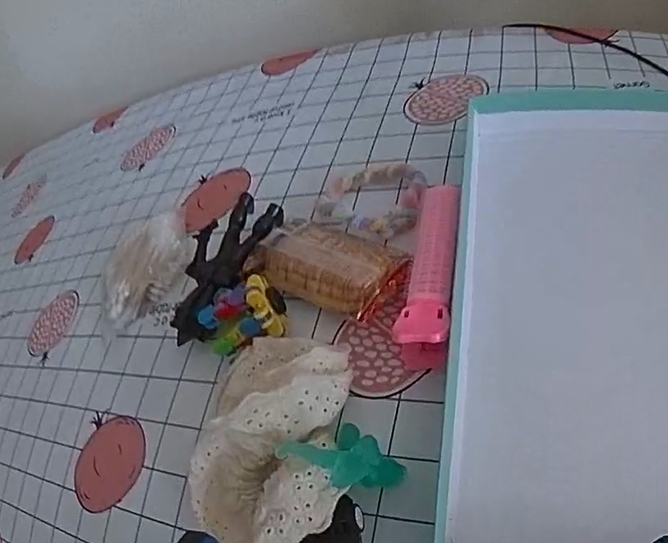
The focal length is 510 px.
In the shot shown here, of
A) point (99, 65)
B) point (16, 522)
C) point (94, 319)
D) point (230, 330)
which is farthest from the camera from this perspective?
point (99, 65)

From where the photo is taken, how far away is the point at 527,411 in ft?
0.697

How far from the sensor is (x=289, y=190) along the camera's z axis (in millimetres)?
377

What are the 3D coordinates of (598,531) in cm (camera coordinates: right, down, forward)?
(10.9, 10.5, 16.8)

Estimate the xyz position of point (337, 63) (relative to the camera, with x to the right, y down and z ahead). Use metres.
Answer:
(-0.004, -0.210, 0.479)

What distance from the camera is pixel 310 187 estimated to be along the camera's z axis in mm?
369

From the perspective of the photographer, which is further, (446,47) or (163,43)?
(163,43)

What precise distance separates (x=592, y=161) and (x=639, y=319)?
0.120 metres

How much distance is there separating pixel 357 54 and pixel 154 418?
0.376m

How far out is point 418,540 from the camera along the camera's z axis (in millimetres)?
198

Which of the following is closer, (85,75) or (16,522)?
(16,522)

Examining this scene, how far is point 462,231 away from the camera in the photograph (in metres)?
0.255

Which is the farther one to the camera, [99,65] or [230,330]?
[99,65]

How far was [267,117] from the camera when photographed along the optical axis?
461 mm

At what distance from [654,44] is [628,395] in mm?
341

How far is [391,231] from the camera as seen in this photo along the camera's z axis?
301 millimetres

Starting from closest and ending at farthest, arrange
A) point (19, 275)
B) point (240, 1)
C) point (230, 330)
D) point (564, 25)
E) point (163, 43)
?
point (230, 330), point (564, 25), point (19, 275), point (240, 1), point (163, 43)

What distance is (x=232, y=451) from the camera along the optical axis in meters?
0.224

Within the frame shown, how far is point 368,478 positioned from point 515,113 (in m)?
0.253

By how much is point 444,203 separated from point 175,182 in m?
0.278

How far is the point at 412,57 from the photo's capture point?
0.440m

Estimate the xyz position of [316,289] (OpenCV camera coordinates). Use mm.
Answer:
(-9, 10, 276)

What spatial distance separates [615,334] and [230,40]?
0.589m
